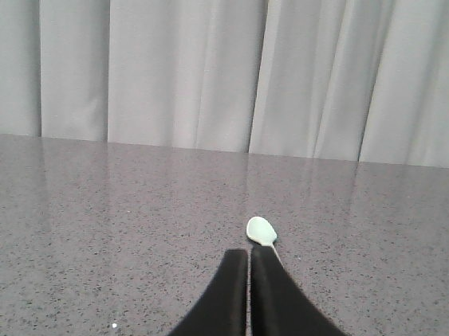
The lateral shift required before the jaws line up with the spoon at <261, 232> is 2.0 cm to the right.
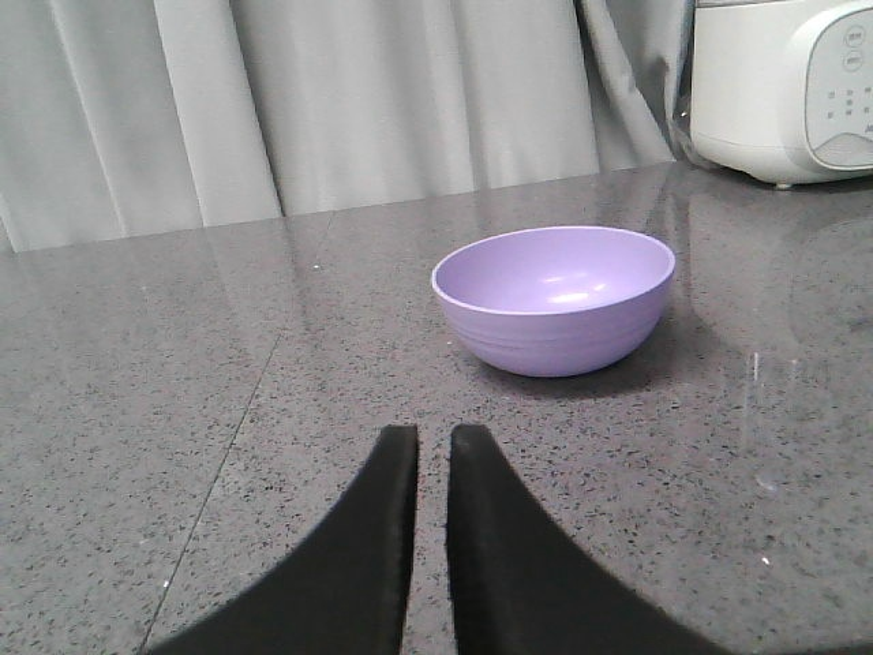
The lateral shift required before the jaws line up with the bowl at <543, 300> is 7.2 cm to the right.
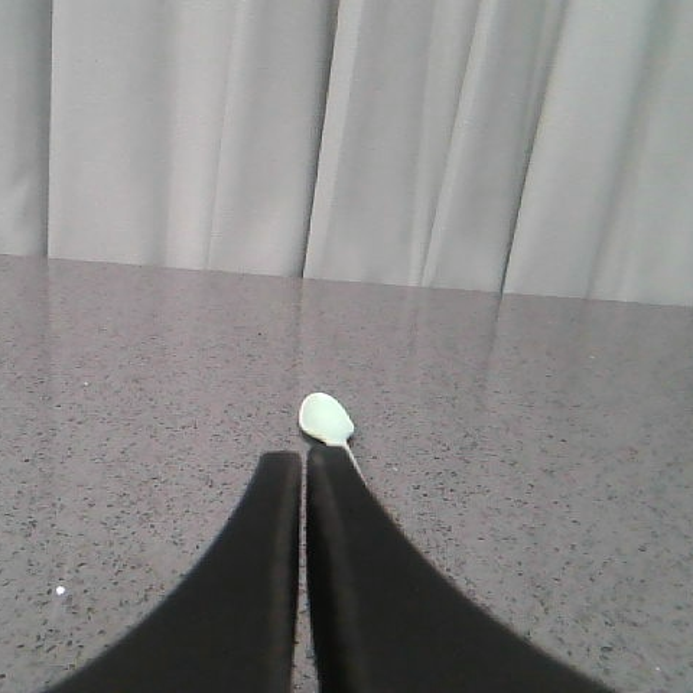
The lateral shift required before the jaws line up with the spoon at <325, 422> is 2.0 cm to the right.
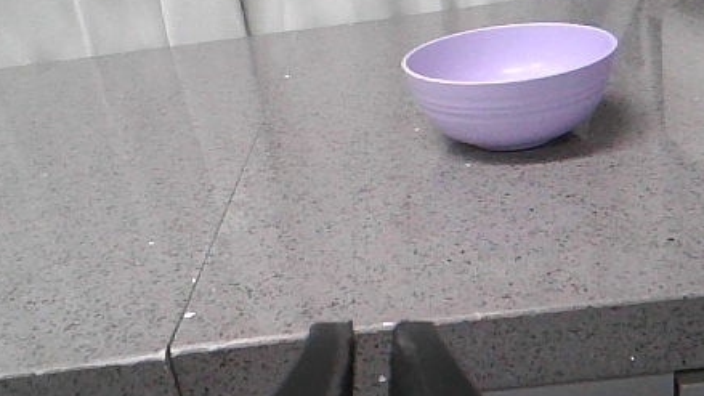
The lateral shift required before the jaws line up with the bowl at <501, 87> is 7.6 cm to the right.
